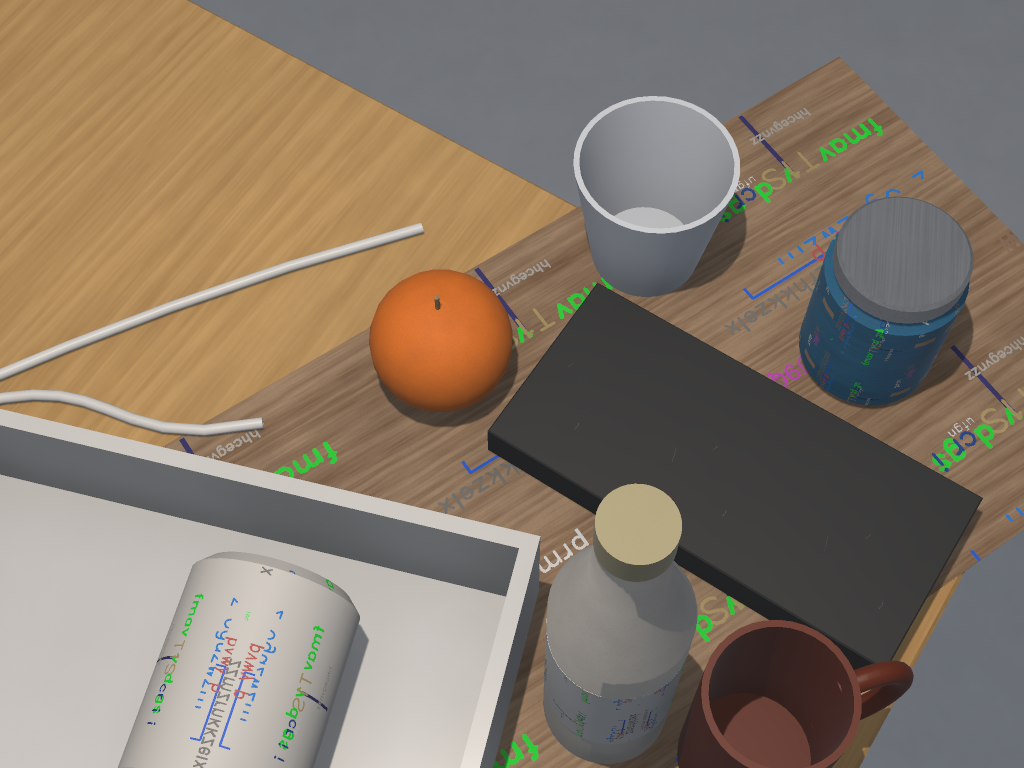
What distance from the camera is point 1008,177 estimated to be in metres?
1.917

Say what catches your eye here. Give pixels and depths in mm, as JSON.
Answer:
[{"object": "jar", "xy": [885, 300], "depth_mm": 702}, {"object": "bottle", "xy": [619, 629], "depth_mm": 560}]

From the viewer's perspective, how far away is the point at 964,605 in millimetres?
1658

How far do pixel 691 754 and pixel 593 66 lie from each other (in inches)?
57.69

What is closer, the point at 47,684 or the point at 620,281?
the point at 47,684

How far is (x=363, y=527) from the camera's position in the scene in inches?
27.71

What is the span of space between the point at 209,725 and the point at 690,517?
25.2cm

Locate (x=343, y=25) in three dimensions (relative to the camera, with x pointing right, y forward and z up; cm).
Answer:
(-23.0, 203.7, 48.8)

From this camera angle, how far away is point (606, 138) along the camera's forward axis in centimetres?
78.7

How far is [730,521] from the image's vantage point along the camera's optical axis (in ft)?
2.412

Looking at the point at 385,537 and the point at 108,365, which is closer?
the point at 385,537

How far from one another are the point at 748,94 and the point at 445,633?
4.558 ft

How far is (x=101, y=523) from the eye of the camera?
2.492 feet

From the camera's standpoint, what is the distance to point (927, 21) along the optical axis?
2033mm

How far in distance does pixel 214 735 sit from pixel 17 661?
152 millimetres

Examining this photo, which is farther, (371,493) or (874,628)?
(371,493)

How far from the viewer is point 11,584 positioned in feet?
2.445

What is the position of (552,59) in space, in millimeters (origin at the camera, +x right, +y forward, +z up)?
(54, 2008, 436)
